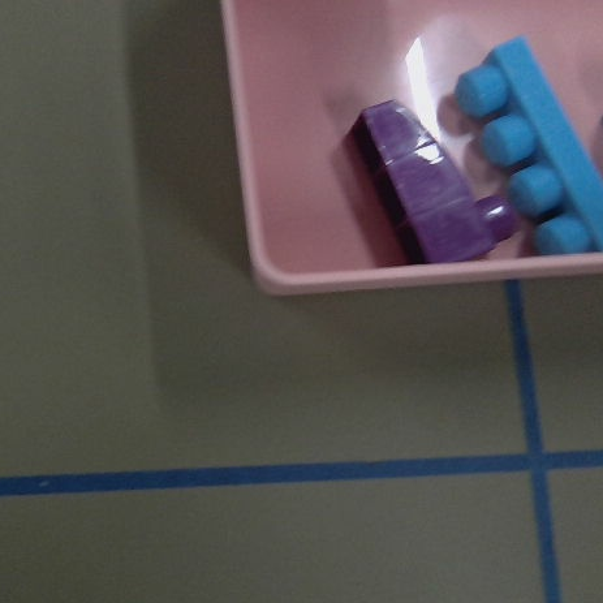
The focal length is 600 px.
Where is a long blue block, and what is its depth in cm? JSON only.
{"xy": [558, 189], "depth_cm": 33.9}
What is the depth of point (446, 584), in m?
0.335
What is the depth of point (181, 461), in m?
0.332
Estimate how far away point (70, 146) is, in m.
0.346
